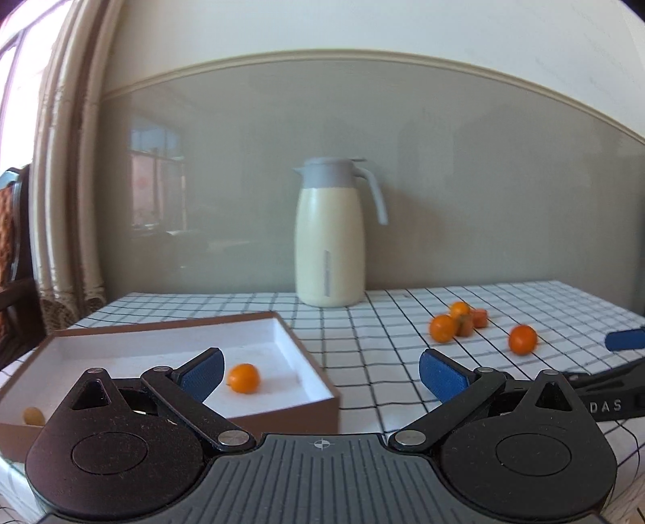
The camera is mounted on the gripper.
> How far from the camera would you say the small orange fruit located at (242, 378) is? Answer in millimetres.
284 mm
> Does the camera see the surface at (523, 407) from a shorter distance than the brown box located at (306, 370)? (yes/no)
yes
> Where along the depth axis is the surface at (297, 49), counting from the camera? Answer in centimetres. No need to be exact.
57 cm
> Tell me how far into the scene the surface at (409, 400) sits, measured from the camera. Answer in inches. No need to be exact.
11 in
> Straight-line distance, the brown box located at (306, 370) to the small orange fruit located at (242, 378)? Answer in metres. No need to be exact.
0.06 m
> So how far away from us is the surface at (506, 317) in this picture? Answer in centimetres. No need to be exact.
47 cm
